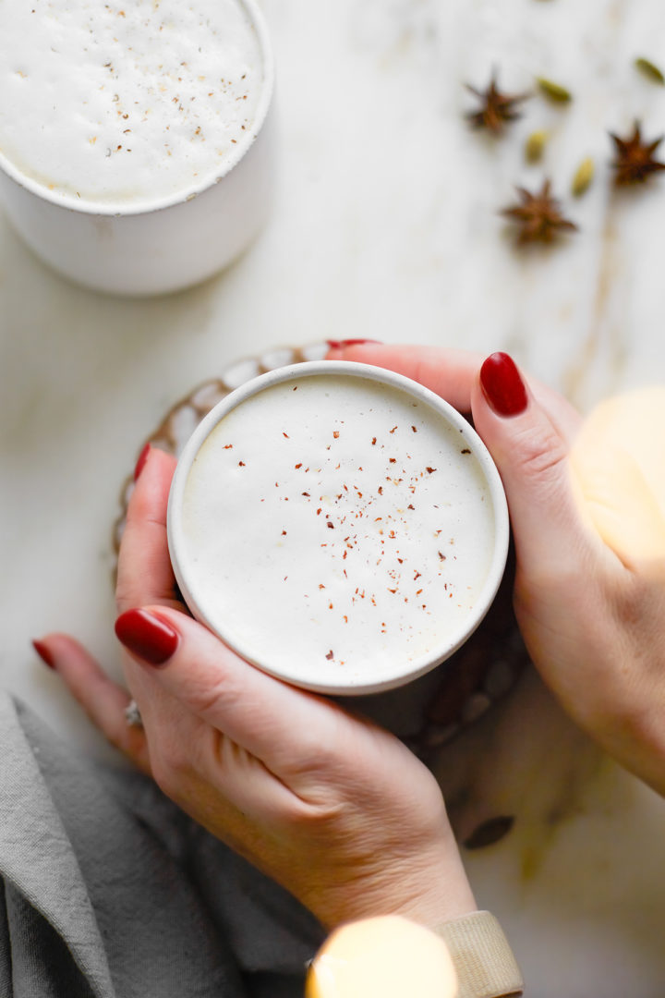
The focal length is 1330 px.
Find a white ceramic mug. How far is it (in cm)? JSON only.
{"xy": [338, 525], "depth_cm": 33.3}
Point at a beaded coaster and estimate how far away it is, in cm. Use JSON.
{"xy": [456, 673], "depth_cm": 40.9}
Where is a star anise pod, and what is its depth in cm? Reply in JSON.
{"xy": [538, 215], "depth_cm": 43.2}
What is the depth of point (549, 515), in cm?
35.3
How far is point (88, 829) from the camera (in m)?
0.403
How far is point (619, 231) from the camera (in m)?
0.439
